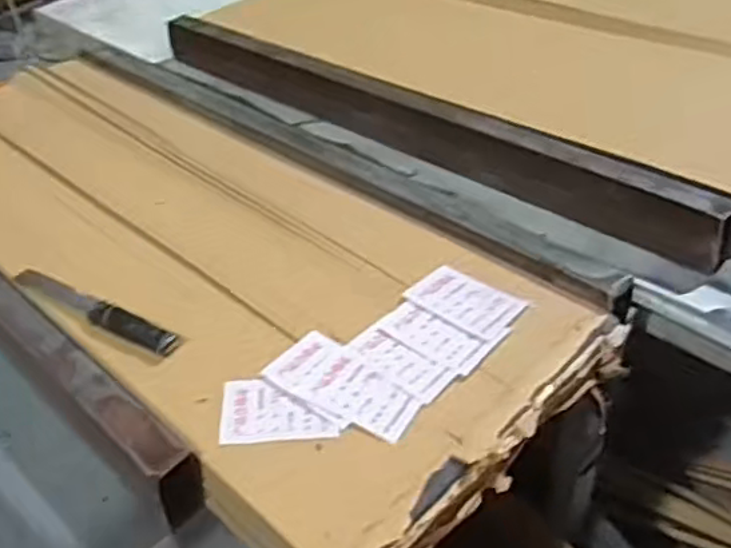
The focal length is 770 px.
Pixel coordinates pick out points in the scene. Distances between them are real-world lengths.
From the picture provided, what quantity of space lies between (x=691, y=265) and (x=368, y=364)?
42.4cm

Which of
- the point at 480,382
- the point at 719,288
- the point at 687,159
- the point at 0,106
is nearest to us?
the point at 480,382

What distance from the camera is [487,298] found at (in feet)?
2.579

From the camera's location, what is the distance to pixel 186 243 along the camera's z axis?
879 millimetres

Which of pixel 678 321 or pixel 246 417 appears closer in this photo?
pixel 246 417

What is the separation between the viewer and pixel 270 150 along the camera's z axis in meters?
1.003

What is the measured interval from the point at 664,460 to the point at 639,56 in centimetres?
83.0

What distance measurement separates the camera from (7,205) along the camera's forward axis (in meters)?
0.957

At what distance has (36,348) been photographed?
28.75 inches

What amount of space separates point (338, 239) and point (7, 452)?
0.408 meters

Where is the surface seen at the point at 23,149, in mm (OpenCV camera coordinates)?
(-493, -180, 1072)

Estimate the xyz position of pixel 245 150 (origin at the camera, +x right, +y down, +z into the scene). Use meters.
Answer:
(-0.160, -0.164, 1.010)

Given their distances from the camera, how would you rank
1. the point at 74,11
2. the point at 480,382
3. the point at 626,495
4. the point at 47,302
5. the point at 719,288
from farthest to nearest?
the point at 74,11 → the point at 626,495 → the point at 719,288 → the point at 47,302 → the point at 480,382

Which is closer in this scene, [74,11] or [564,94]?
[564,94]

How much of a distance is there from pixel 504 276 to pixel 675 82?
47.9 centimetres

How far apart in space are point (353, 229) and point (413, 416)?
27.1 centimetres

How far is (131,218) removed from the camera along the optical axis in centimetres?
93.1

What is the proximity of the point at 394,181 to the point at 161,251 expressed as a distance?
301mm

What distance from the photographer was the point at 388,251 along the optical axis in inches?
33.25

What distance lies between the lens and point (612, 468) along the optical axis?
151.8 cm

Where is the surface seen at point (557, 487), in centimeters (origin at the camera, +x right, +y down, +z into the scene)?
(25.0, 28.0, 103.9)

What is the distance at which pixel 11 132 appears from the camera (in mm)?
1115

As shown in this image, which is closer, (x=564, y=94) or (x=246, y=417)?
(x=246, y=417)
